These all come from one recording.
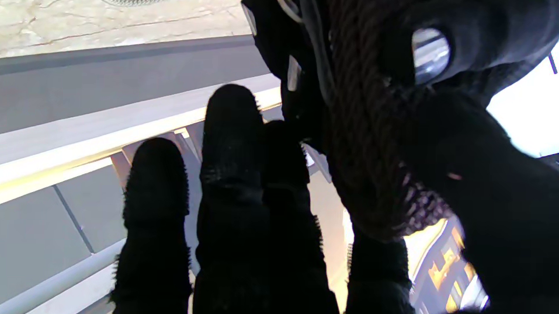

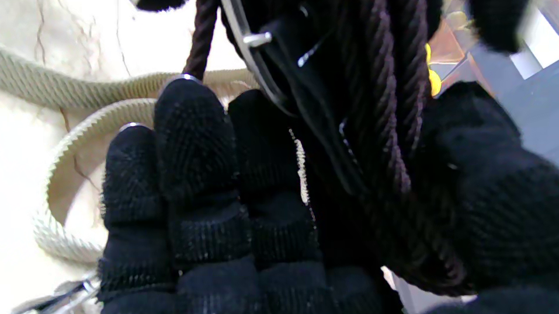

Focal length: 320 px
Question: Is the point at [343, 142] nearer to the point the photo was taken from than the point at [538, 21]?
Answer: Yes.

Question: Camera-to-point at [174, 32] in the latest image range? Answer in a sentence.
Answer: The camera is 352 mm from the point at [174, 32] in the latest image.

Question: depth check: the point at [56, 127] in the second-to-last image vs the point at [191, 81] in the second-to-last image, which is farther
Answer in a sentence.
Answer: I'd go with the point at [191, 81] in the second-to-last image.

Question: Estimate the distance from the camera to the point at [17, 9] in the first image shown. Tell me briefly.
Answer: 298 mm or so.

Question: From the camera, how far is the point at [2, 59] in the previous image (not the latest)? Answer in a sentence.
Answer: The camera is 363 mm from the point at [2, 59] in the previous image (not the latest).

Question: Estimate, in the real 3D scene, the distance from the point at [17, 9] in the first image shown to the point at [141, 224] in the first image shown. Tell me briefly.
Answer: Roughly 315 mm in a straight line.

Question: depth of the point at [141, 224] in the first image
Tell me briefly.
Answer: Estimated at 105 mm.

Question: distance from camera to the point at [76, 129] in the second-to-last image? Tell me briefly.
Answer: Depth: 382 mm.

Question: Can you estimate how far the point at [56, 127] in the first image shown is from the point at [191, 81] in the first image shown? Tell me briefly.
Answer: 206 mm or so.

